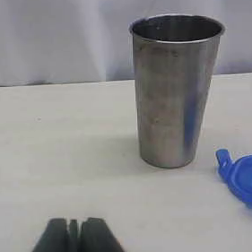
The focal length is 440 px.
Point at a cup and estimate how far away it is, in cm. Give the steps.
Pixel: (175, 90)
Opposite edges: (177, 14), (177, 168)
Apparent span = 168 - 14 = 154 px
Real span ≈ 15.9 cm
Distance = focal length * real span / apparent span = 440 * 15.9 / 154 = 45.4 cm
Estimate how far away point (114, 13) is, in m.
0.632
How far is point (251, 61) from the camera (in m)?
0.678
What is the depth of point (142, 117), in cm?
45.6
